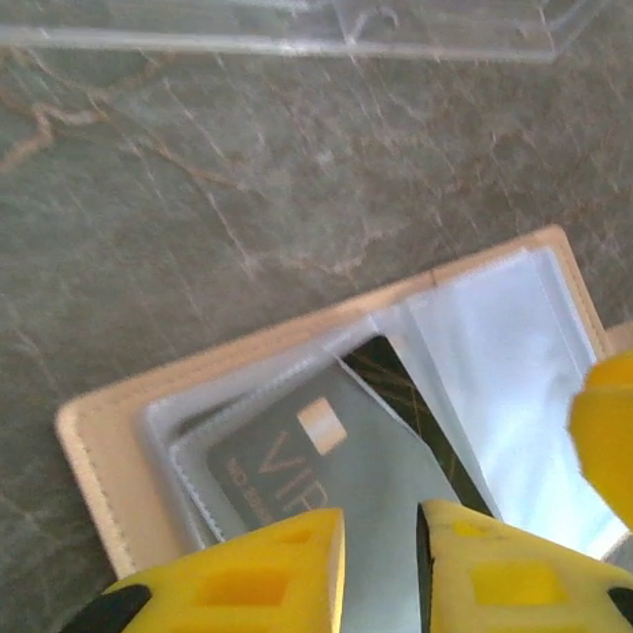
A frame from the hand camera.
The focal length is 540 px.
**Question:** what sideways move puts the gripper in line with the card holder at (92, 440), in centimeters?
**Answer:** The sideways correction needed to align the end effector with the card holder at (92, 440) is 5.8 centimeters to the left.

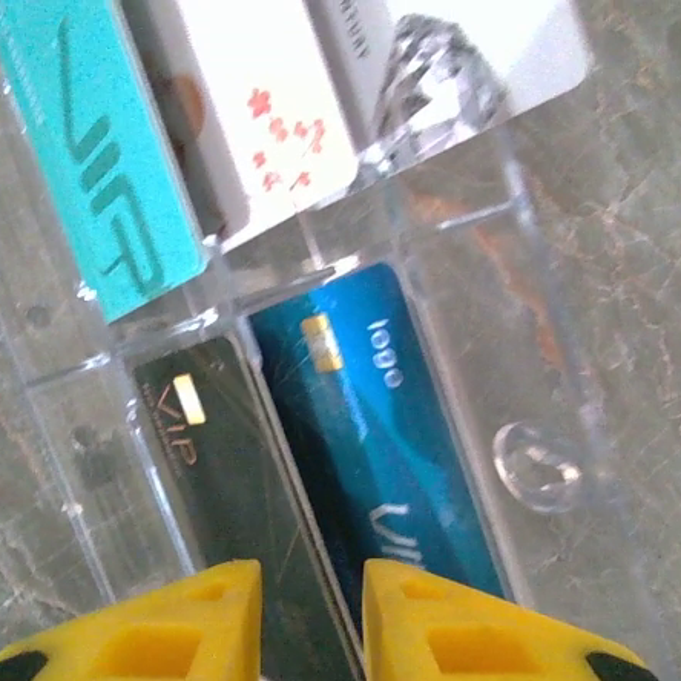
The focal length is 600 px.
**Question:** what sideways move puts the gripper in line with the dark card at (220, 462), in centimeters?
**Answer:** The sideways correction needed to align the end effector with the dark card at (220, 462) is 2.0 centimeters to the left.

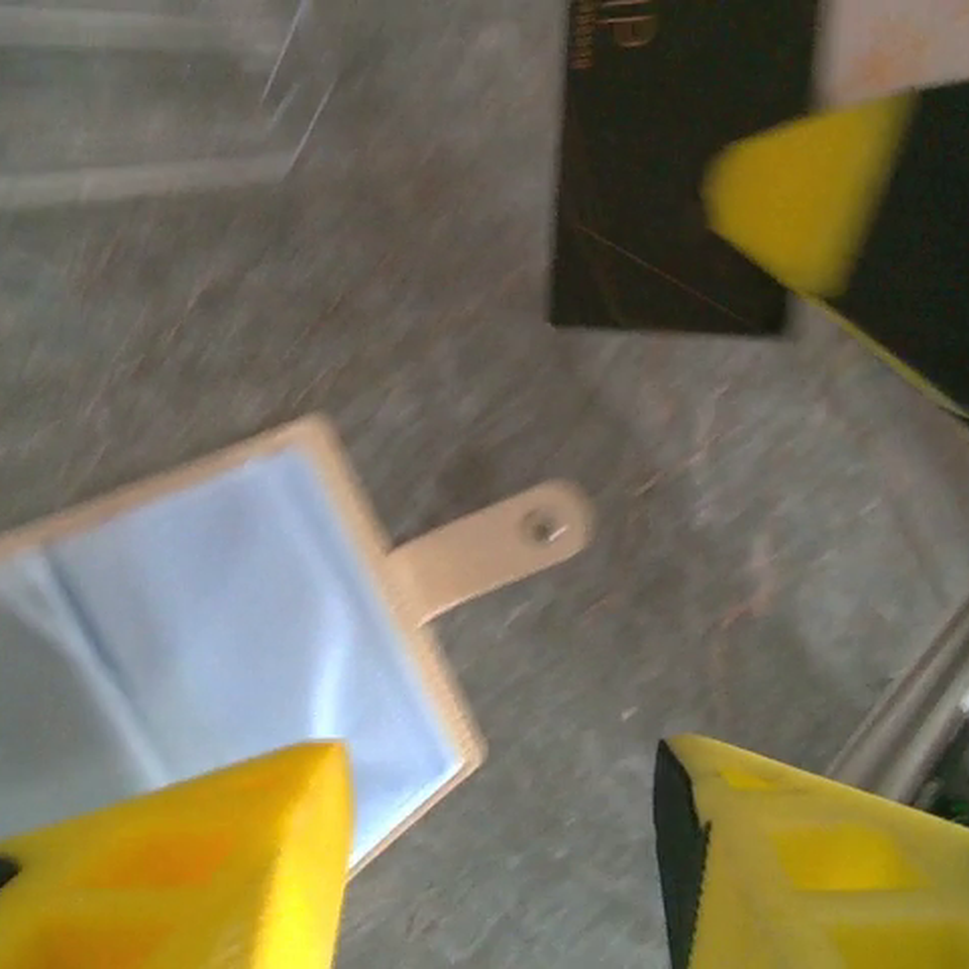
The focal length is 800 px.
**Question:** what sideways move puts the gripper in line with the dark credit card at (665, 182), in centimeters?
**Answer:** The sideways correction needed to align the end effector with the dark credit card at (665, 182) is 3.3 centimeters to the right.

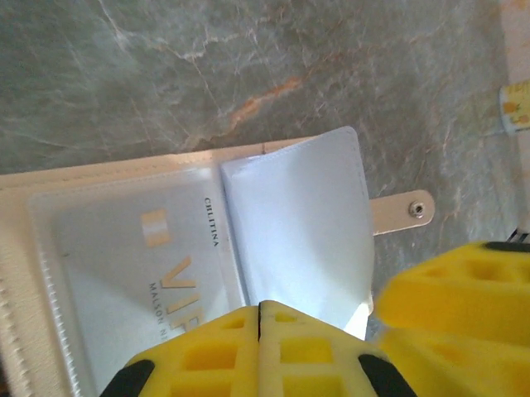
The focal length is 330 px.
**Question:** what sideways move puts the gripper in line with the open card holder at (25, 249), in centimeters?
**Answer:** The sideways correction needed to align the end effector with the open card holder at (25, 249) is 6.3 centimeters to the left.

